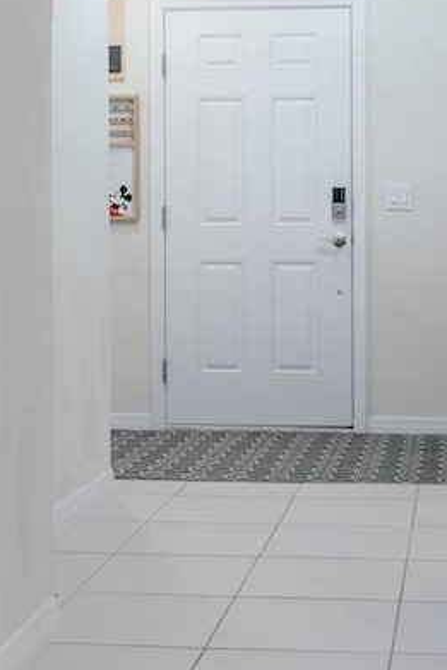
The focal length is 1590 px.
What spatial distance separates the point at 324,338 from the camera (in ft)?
24.5

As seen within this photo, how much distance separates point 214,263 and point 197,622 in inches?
144

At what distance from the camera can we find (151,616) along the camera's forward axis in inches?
162

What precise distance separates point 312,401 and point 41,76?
3830mm

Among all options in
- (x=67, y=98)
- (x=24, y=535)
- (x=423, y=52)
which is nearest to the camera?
(x=24, y=535)

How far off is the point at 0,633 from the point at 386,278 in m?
4.18

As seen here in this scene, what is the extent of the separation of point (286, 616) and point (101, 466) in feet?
6.09

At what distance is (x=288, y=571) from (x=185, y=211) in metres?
3.22

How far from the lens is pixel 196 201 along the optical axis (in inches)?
296

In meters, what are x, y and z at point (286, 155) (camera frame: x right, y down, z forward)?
(0.30, -0.84, 7.45)

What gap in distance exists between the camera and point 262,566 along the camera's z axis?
465cm

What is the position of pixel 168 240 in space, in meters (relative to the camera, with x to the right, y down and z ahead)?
(-0.26, -0.45, 7.53)

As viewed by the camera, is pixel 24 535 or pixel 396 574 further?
pixel 396 574

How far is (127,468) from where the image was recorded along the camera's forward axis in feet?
21.0

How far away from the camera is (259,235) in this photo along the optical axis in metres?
7.49

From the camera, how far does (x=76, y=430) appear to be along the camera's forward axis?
5.48 meters

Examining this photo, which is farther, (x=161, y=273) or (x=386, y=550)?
(x=161, y=273)

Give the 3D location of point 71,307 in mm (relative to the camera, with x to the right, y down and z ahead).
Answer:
(-522, -94, 5444)

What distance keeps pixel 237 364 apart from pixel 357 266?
0.73m

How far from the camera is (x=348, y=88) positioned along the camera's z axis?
7.36 metres

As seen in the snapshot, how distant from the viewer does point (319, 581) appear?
446cm

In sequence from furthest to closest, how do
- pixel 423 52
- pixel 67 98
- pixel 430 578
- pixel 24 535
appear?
pixel 423 52 → pixel 67 98 → pixel 430 578 → pixel 24 535

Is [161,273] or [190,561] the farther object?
[161,273]
